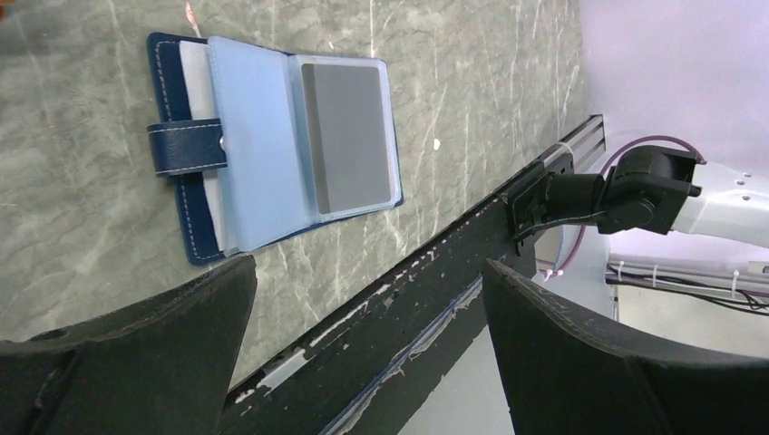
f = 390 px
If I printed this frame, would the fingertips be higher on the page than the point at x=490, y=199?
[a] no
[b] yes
a
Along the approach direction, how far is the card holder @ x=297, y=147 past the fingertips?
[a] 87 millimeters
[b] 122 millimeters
a
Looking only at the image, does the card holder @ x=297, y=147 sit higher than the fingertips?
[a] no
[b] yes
b
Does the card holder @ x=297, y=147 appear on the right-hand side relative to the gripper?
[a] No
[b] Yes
a
